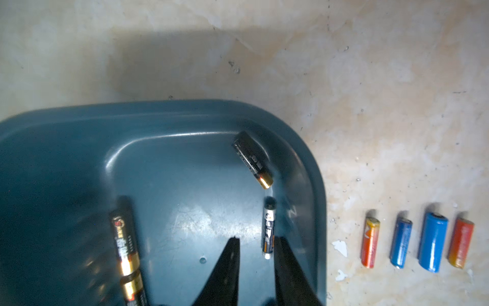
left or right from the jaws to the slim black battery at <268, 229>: right
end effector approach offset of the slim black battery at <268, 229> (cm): 4.2
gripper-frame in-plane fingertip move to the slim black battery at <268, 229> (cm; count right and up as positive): (1.6, -3.5)
